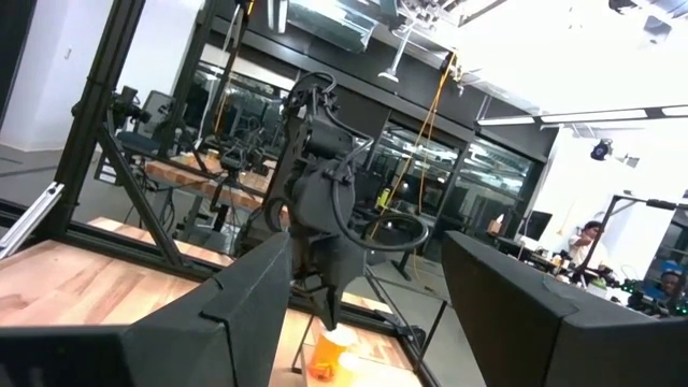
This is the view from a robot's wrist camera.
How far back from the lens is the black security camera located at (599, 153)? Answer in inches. About 168.0 in.
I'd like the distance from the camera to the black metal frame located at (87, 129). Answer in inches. About 25.9 in.
